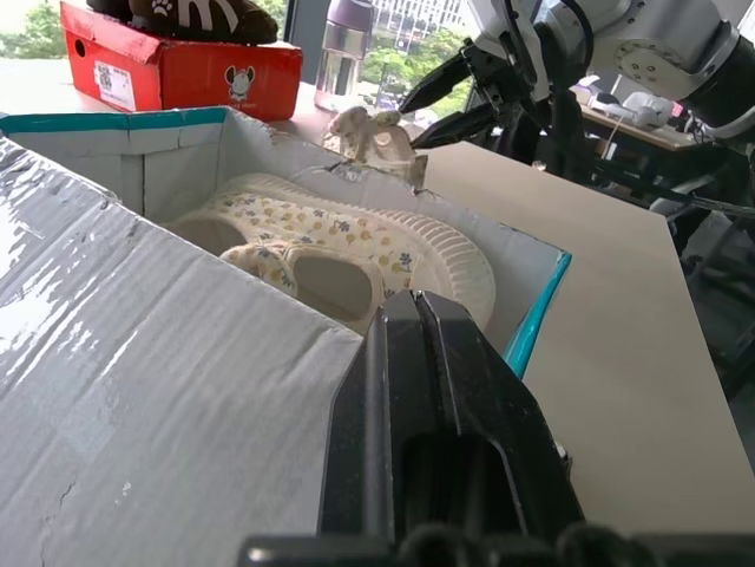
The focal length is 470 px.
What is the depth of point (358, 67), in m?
0.700
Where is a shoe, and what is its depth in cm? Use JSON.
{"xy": [339, 256], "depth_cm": 25.6}
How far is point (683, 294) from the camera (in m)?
0.487
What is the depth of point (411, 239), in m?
0.252
